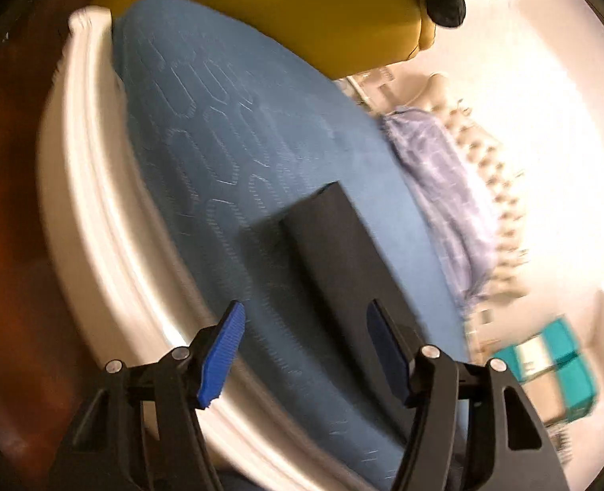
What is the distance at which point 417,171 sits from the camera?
127.0 cm

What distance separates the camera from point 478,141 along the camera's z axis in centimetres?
140.6

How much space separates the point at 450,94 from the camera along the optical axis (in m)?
1.380

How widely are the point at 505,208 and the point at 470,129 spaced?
68.4cm

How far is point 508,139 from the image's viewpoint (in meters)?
1.294

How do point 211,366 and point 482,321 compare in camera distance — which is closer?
point 211,366

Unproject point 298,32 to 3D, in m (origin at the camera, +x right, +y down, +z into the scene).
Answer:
(-0.013, -0.478, 0.401)

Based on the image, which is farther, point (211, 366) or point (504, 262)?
point (504, 262)

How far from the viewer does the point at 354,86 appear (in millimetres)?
1485

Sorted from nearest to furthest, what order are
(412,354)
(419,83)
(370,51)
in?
(412,354)
(370,51)
(419,83)

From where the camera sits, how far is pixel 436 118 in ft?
4.143

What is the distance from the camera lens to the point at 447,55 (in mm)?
1299

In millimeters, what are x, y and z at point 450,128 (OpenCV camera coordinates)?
(1129, -897, 1484)

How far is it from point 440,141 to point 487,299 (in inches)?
59.70

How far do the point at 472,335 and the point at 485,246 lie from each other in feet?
3.100

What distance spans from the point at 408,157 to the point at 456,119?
0.745 m

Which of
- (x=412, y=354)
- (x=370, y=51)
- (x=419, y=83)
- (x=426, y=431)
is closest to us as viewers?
(x=426, y=431)

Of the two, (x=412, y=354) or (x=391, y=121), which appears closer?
(x=412, y=354)

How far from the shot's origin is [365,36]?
467 millimetres

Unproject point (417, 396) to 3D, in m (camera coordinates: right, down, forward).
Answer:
(0.036, 0.047, 0.060)

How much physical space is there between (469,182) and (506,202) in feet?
2.095

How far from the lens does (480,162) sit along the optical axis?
1.442 meters

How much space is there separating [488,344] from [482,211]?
1542 mm
